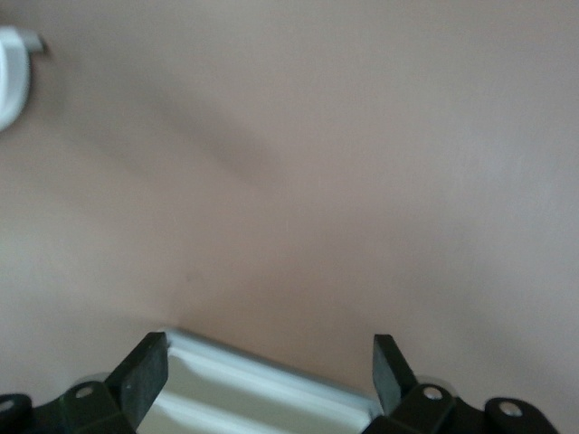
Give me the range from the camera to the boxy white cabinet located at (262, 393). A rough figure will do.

40cm, roughly.

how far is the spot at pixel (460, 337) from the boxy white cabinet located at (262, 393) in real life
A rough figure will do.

Roughly 23cm in a straight line.

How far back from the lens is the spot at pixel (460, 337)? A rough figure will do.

About 39cm.

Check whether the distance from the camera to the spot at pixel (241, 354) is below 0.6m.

Yes.

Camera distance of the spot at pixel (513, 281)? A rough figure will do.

That's 36cm.

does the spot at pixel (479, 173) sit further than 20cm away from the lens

Yes.

